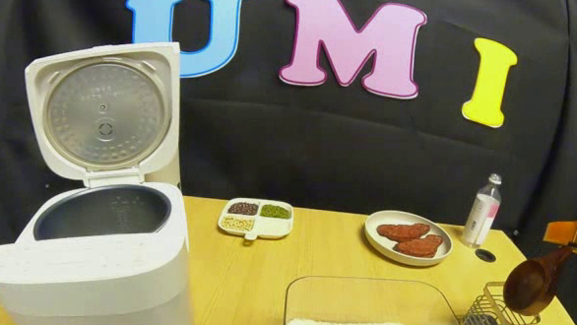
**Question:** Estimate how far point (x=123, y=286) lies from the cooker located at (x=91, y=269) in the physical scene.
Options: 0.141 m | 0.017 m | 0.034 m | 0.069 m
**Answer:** 0.034 m

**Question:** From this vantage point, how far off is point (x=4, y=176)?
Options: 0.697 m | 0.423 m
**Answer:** 0.697 m

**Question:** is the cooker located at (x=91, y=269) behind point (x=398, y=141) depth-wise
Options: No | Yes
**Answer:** No

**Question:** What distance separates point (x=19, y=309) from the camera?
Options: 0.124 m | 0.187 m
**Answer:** 0.187 m

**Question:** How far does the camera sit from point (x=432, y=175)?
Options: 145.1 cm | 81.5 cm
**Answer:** 81.5 cm

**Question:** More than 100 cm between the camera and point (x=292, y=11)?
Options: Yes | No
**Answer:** No

